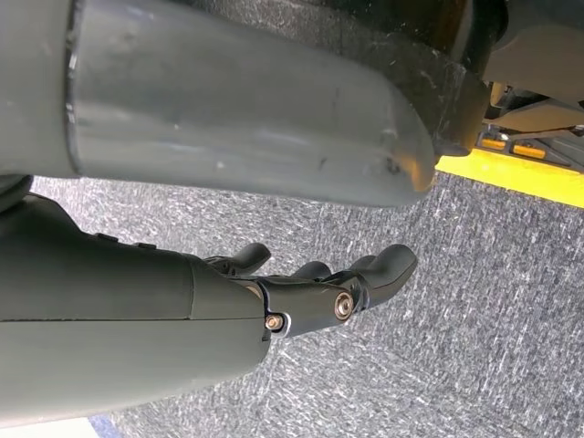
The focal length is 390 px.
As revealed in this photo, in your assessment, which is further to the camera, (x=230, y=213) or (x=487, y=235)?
(x=230, y=213)

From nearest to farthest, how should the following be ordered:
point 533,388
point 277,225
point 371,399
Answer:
1. point 533,388
2. point 371,399
3. point 277,225

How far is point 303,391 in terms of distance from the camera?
28.17 inches

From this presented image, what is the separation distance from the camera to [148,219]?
3.458ft

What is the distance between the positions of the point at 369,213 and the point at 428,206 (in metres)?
0.100

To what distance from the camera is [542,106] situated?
0.776ft

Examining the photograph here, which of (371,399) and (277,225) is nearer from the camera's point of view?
(371,399)

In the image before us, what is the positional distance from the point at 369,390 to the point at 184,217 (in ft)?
1.880

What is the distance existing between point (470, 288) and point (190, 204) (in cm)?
64.7

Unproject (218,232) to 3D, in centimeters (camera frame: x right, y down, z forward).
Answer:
(-16.1, 2.9, 87.1)

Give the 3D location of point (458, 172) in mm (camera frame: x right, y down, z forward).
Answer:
(233, -64, 541)

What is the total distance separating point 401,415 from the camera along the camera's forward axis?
593mm

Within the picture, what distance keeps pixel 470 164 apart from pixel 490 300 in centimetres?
18.6

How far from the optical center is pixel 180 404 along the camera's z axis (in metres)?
0.956

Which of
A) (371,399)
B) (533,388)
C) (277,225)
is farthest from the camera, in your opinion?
(277,225)

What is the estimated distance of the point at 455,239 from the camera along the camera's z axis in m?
0.545

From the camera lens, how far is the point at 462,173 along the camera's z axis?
0.537 meters

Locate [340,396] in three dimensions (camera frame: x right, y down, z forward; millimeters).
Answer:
(84, 304, 664)

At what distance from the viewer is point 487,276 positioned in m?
0.516

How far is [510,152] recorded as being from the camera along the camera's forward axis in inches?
18.96

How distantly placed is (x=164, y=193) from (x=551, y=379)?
2.879 feet

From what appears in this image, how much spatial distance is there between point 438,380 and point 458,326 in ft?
0.288

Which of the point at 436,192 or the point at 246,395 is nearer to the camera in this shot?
the point at 436,192
